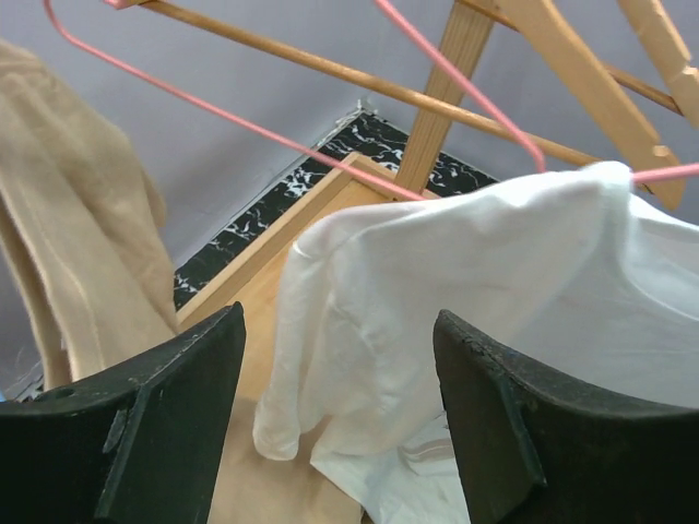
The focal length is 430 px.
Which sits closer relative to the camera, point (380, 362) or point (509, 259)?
point (509, 259)

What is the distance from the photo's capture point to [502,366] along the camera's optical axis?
9.2 centimetres

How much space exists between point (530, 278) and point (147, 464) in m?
0.180

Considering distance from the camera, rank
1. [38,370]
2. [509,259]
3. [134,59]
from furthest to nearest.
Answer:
1. [38,370]
2. [134,59]
3. [509,259]

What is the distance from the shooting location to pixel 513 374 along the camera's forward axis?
8.7cm

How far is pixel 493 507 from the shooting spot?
0.294ft

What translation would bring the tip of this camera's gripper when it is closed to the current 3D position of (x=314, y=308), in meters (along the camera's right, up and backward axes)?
(-0.014, -0.006, -0.096)

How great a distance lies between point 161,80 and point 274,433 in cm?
41.1

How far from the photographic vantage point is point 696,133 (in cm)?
58.7

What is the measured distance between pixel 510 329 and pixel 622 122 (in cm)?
15.3

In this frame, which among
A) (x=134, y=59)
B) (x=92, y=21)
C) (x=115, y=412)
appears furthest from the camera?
(x=134, y=59)

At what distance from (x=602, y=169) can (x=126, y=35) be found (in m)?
0.459

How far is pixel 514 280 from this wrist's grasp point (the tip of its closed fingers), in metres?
0.104

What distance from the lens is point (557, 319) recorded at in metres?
0.220

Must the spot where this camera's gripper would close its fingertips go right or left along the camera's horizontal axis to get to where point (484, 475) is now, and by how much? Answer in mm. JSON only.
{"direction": "right", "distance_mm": 34}

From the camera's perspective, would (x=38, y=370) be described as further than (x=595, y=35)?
No

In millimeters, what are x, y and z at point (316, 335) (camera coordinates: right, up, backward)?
(-15, -43, -261)

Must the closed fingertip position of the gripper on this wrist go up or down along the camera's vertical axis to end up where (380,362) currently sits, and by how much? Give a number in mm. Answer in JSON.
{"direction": "down", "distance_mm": 43}

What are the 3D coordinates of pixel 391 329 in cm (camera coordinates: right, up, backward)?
(2.9, -3.7, -25.0)

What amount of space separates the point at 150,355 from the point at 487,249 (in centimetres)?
15.4

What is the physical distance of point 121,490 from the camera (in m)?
0.069

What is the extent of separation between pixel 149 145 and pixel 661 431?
565 millimetres

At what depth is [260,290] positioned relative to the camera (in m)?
0.613

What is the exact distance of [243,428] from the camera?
38.1 centimetres

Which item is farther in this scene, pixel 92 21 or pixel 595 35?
pixel 595 35

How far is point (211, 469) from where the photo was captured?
0.374ft

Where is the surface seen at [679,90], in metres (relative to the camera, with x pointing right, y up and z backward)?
(0.279, 0.144, -0.349)
